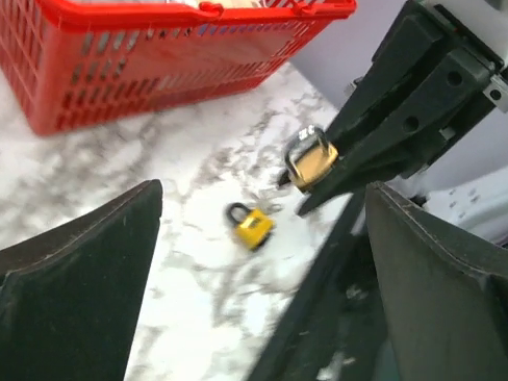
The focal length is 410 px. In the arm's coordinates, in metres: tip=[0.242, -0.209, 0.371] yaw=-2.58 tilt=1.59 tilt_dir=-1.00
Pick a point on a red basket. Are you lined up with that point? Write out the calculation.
Red basket: at (83, 65)
Spot straight below the gripper: (62, 371)
Error right in the image ≈ -0.084 m (measured in the arm's xy plane; from this camera angle, the point appears right of the landing spot)
Error up in the image ≈ 0.217 m
Image right, in the arm's axes = (cos(yaw), sin(yaw)) = (cos(-2.58), sin(-2.58)) = (-0.846, -0.533)
Image up, in the arm's axes = (-sin(yaw), cos(yaw)) = (0.533, -0.846)
Move = error right · image right + error up · image up = -0.084 · (-0.846, -0.533) + 0.217 · (0.533, -0.846) = (0.187, -0.139) m
Goal = tip + move = (0.242, -0.209) + (0.187, -0.139) = (0.429, -0.348) m
Distance to move = √(0.187² + (-0.139)²) = 0.233 m
Lined up (within 0.02 m)? 0.233 ≥ 0.02, so no
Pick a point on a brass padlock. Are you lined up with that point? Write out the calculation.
Brass padlock: at (314, 162)
Spot straight below the gripper: (62, 371)
Error right in the image ≈ 0.051 m
Error up in the image ≈ 0.053 m
Image right, in the arm's axes = (cos(yaw), sin(yaw)) = (cos(-2.58), sin(-2.58)) = (-0.846, -0.533)
Image up, in the arm's axes = (-sin(yaw), cos(yaw)) = (0.533, -0.846)
Move = error right · image right + error up · image up = 0.051 · (-0.846, -0.533) + 0.053 · (0.533, -0.846) = (-0.015, -0.072) m
Goal = tip + move = (0.242, -0.209) + (-0.015, -0.072) = (0.227, -0.281) m
Distance to move = √((-0.015)² + (-0.072)²) = 0.074 m
Lined up (within 0.02 m)? 0.074 ≥ 0.02, so no
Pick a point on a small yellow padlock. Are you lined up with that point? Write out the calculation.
Small yellow padlock: at (252, 225)
Spot straight below the gripper: (62, 371)
Error right in the image ≈ 0.176 m
Error up in the image ≈ 0.190 m
Image right, in the arm's axes = (cos(yaw), sin(yaw)) = (cos(-2.58), sin(-2.58)) = (-0.846, -0.533)
Image up, in the arm's axes = (-sin(yaw), cos(yaw)) = (0.533, -0.846)
Move = error right · image right + error up · image up = 0.176 · (-0.846, -0.533) + 0.190 · (0.533, -0.846) = (-0.048, -0.255) m
Goal = tip + move = (0.242, -0.209) + (-0.048, -0.255) = (0.194, -0.464) m
Distance to move = √((-0.048)² + (-0.255)²) = 0.259 m
Lined up (within 0.02 m)? 0.259 ≥ 0.02, so no
